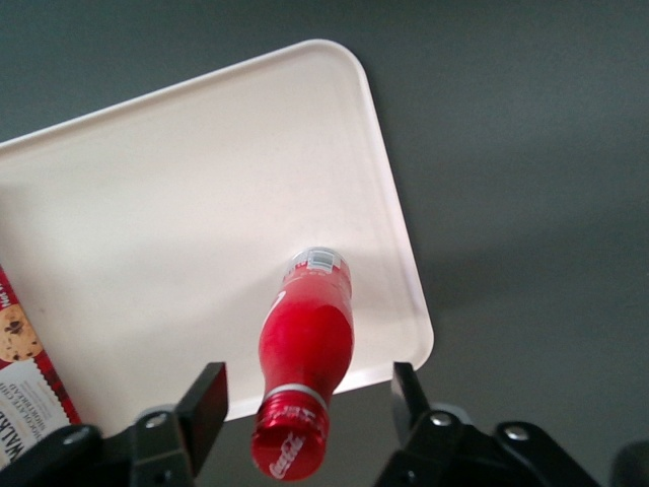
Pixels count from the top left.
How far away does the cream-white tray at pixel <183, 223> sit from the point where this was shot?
29.8 centimeters or so.
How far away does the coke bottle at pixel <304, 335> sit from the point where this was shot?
17.0 centimeters or so.
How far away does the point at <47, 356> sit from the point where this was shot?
32.0 centimeters or so.
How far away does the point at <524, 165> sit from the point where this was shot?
28.8 centimeters or so.
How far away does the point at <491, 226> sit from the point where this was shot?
29.8 centimeters or so.
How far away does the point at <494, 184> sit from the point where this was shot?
29.1 centimeters or so.
